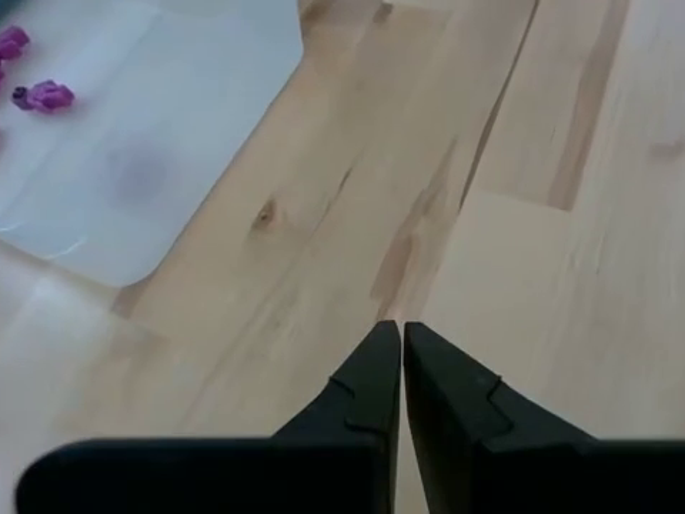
Operator: Which is the closer of the two, the spot at pixel (470, 173) or the spot at pixel (504, 420)?
Robot: The spot at pixel (504, 420)
Operator: Find the distance between the spot at pixel (470, 180) and the camera. No need to be exact.
Robot: ~20 centimeters
Operator: Tell me how far into the scene the spot at pixel (570, 280) sits, measured from the camera. No need to be exact.
Robot: ~17 centimeters
